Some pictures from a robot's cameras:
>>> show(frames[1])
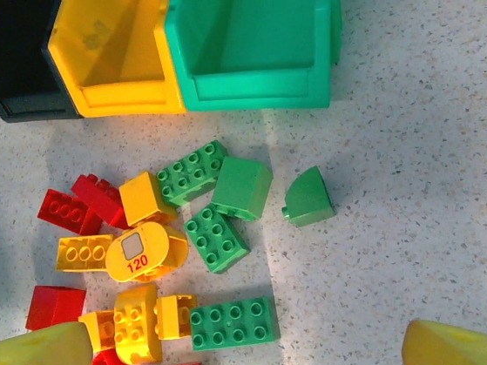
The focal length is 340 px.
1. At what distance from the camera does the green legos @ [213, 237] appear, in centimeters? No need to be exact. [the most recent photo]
27 centimetres
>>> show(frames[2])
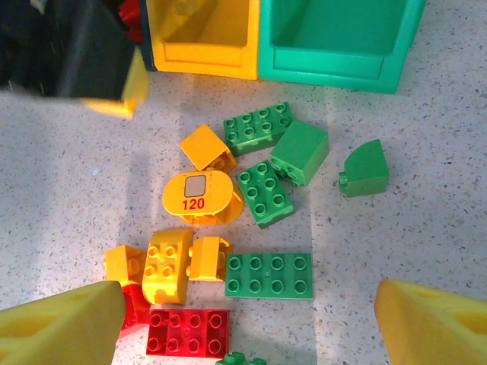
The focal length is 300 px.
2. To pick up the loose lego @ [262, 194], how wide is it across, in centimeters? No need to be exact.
3 centimetres
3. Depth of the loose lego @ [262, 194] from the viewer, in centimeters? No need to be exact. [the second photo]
24 centimetres
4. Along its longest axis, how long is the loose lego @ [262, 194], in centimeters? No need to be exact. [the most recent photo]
5 centimetres
